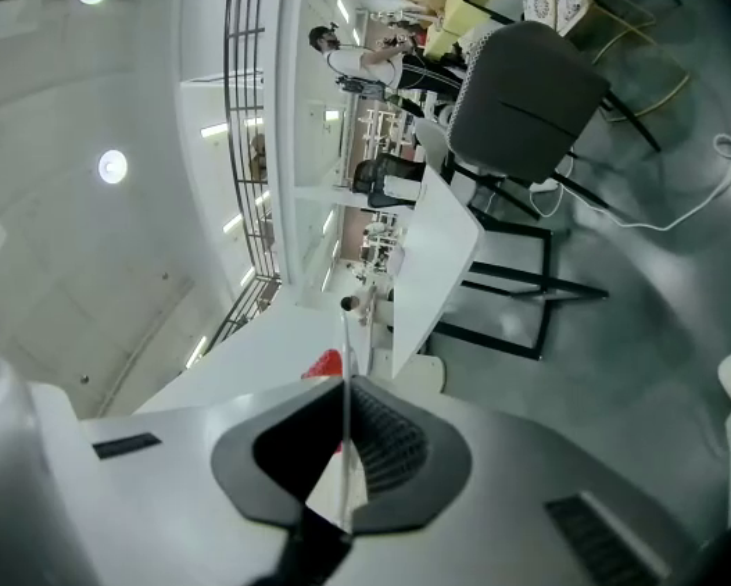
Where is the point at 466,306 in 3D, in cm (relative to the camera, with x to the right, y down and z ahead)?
(86.0, 11.9, 171.6)

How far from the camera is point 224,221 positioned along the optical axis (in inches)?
218.17

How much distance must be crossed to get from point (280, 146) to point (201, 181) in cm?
334.6

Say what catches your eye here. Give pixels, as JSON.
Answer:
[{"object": "strawberry", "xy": [326, 365]}]

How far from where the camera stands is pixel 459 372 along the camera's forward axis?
1.612 m

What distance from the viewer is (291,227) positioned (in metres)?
3.849

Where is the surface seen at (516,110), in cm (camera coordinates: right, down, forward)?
(35.1, -39.6, 31.8)

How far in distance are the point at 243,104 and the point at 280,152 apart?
1.351 meters

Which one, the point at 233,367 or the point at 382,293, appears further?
the point at 382,293

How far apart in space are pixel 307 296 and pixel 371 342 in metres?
4.662

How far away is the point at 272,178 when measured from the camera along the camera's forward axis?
3.069 meters

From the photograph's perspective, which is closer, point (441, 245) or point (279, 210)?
point (441, 245)

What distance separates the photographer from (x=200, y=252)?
15.611 feet

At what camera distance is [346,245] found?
7.887 m

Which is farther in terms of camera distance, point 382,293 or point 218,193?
point 218,193

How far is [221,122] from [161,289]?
4.778 meters

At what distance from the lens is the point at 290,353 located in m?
2.229

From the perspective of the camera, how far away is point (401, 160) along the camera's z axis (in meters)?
1.424
